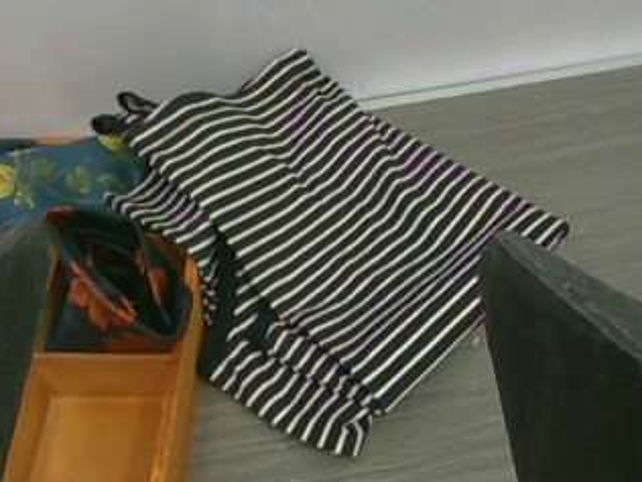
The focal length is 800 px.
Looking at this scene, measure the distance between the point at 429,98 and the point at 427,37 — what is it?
0.047 metres

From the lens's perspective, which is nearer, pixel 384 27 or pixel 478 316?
pixel 478 316

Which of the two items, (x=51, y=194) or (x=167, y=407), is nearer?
(x=167, y=407)

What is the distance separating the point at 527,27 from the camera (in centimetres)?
61.6

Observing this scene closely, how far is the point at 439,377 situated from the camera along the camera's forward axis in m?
0.474

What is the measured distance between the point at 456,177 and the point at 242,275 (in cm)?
16.4

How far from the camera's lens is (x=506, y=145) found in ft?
1.915

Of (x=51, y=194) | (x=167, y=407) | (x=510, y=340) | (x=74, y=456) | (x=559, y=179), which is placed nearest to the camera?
(x=510, y=340)

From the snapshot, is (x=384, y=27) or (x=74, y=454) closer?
(x=74, y=454)

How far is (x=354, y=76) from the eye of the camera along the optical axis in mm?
622

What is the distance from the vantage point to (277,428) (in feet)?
1.480

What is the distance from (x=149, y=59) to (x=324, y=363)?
264mm

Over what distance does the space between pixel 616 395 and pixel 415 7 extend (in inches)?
20.64

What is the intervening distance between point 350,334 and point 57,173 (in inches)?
8.23

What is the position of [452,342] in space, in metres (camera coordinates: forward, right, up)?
(0.463, 0.073, -0.056)

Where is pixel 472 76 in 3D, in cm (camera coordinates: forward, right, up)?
(63.8, 12.2, 13.3)

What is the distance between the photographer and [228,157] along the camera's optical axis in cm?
51.9

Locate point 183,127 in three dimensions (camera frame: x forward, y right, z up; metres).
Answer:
(0.520, -0.091, 0.076)

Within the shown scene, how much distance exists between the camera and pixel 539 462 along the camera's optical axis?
12.3 cm

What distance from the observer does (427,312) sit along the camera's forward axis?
18.70 inches

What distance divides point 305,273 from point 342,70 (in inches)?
7.60

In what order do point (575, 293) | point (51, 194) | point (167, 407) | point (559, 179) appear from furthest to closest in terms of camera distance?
1. point (559, 179)
2. point (51, 194)
3. point (167, 407)
4. point (575, 293)

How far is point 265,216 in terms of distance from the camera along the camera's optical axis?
51.0cm
